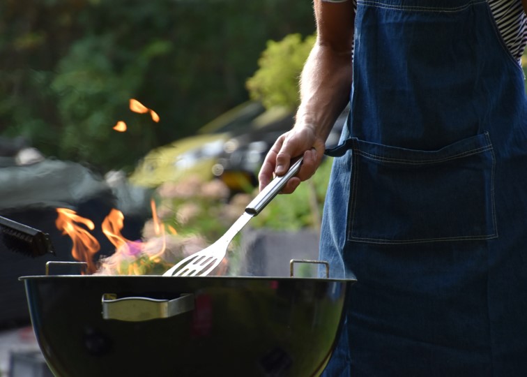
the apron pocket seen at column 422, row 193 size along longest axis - 0.9 ft
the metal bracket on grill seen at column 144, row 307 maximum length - 0.5 ft
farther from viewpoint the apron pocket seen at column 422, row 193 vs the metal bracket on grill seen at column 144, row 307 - the apron pocket
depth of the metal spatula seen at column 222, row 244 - 7.0 ft
